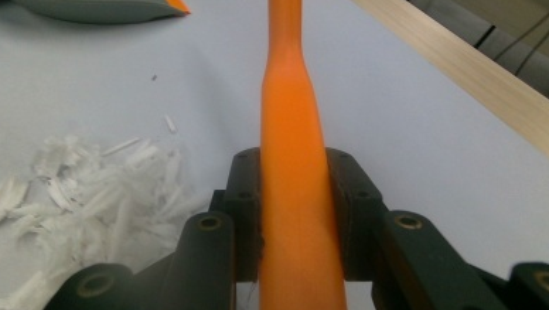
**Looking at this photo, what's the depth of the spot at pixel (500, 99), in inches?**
11.7 in

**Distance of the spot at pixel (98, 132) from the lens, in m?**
0.195 m

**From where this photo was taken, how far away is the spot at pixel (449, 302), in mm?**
48 mm

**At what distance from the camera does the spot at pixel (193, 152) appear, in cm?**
19.6 cm

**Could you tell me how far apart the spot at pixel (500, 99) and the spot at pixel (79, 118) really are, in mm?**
357 mm

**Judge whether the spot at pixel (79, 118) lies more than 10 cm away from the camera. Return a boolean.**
true

